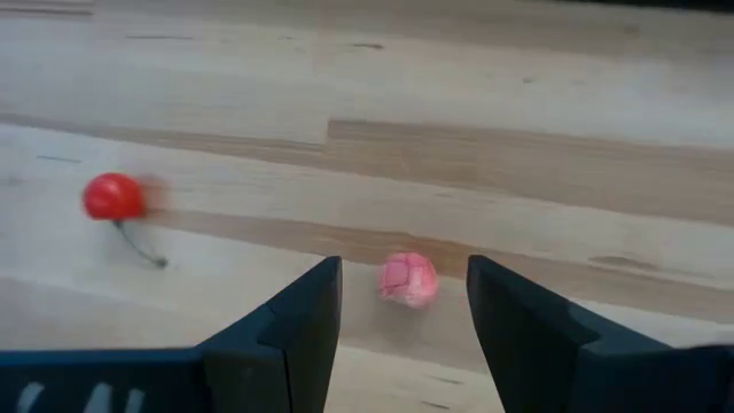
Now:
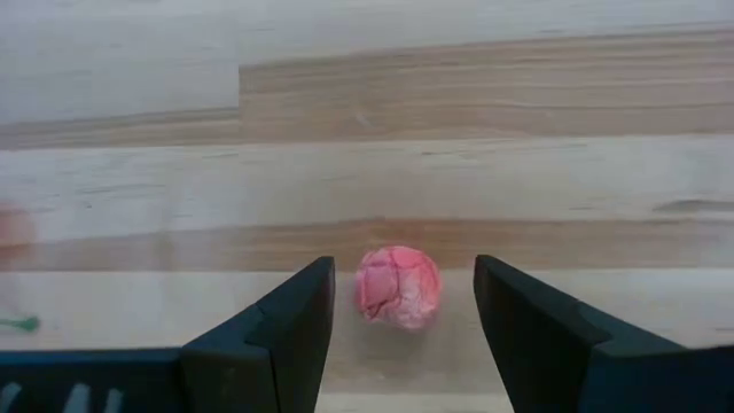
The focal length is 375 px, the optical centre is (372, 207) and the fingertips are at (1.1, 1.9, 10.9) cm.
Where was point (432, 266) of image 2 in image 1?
[432, 269]
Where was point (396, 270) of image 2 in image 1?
[408, 266]
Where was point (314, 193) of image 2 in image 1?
[364, 209]
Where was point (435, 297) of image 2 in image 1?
[431, 288]
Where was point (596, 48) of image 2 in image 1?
[572, 145]
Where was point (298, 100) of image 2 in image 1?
[364, 147]
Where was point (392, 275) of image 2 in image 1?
[405, 269]
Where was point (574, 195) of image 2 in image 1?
[539, 240]
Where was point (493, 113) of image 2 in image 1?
[494, 176]
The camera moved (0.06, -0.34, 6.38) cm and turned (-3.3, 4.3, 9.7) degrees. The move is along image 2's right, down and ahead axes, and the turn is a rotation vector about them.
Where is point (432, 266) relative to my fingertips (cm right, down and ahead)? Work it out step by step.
In image 1: (432, 269)
Lens distortion: small
Corrected for the turn = (432, 269) rotated by (3.3, -4.3, -9.7) degrees = (411, 238)
Disparity in y = 238 - 266 = -28 px
Pixels from centre = 238 - 207 = 31 px
Depth = (focal length * move down - pixels from centre * move ahead) / disparity = (375 * (-0.34) - 31 * 6.38) / (-28) = (-127.5 - 197.78) / (-28) = -325.28 / (-28) = 11.6 cm
Right of the camera = (x - centre x) * depth / focal length = (432 - 372) * 11.6 / 375 = 1.9 cm
Down from the camera = (y - centre y) * depth / focal length = (266 - 207) * 11.6 / 375 = 1.8 cm
From the fingertips = (right, down, depth) - fingertips = (1.9, 1.8, 11.6) - (1.1, 1.9, 10.9) = (0.8, -0.1, 0.7) cm
Between the fingers? maybe
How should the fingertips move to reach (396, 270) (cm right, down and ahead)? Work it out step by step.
In image 1: (408, 266)
Lens distortion: small
Corrected for the turn = (408, 266) rotated by (3.3, -4.3, -9.7) degrees = (387, 239)
Disparity in y = 239 - 270 = -31 px
Pixels from centre = 239 - 207 = 32 px
Depth = (focal length * move down - pixels from centre * move ahead) / disparity = (375 * (-0.34) - 32 * 6.38) / (-31) = (-127.5 - 204.16) / (-31) = -331.66 / (-31) = 10.7 cm
Right of the camera = (x - centre x) * depth / focal length = (396 - 372) * 10.7 / 375 = 0.7 cm
Down from the camera = (y - centre y) * depth / focal length = (270 - 207) * 10.7 / 375 = 1.8 cm
From the fingertips = (right, down, depth) - fingertips = (0.7, 1.8, 10.7) - (1.1, 1.9, 10.9) = (-0.4, -0.1, -0.2) cm
Between the fingers? yes
